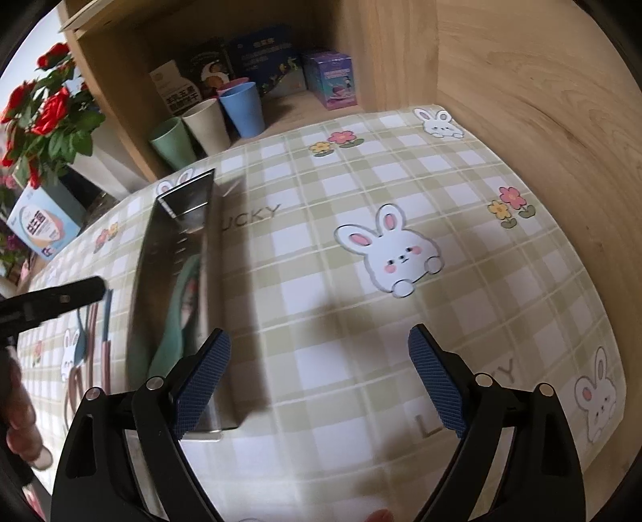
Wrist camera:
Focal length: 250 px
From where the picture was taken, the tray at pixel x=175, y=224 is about 12 in away.
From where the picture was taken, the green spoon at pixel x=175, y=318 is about 8 in away.
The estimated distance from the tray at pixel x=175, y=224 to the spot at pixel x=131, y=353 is 8 in.
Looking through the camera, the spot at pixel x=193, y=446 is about 6 in away.
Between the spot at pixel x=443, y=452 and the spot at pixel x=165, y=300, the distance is 12 in.
